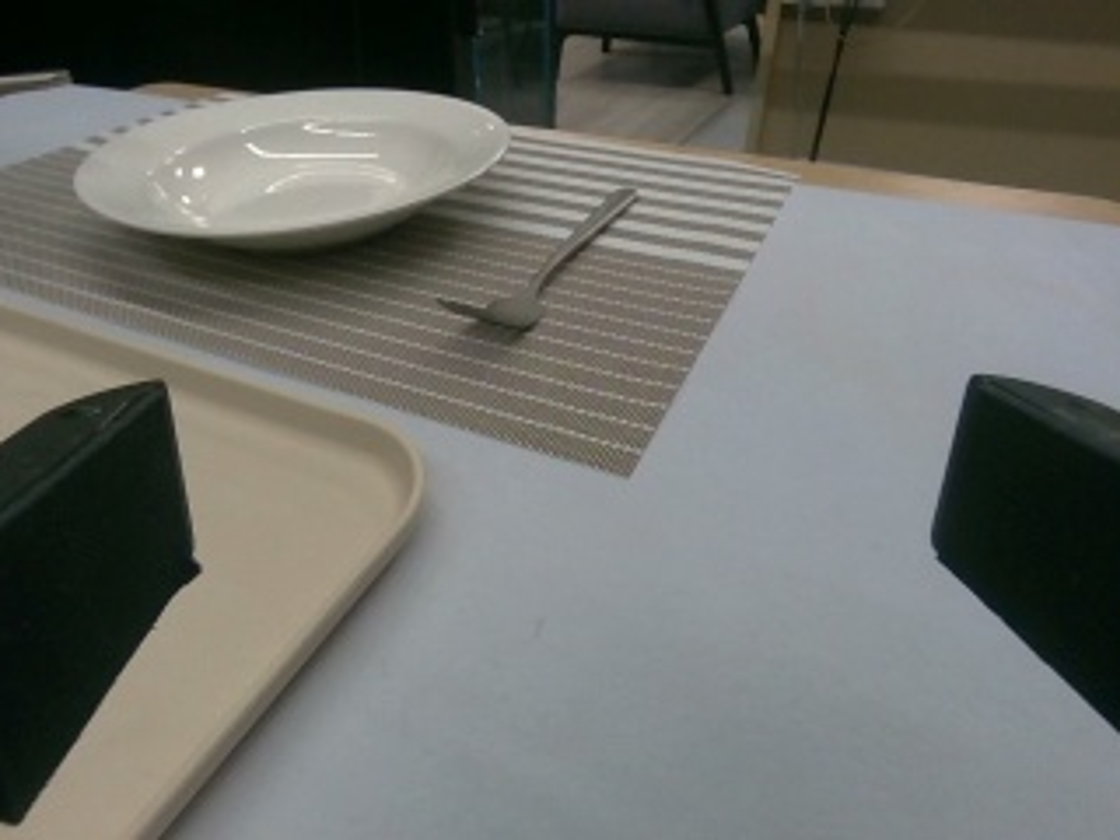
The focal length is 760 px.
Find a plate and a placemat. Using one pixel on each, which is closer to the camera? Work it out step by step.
Plate: at (292, 162), depth ~ 43.9 cm
Placemat: at (344, 306), depth ~ 32.4 cm
Depths: 32.4 < 43.9
Answer: placemat
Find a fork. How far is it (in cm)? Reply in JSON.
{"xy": [586, 229], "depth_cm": 37.4}
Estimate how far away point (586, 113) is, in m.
2.93
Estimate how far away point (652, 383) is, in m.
0.27
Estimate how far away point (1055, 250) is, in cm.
35.0
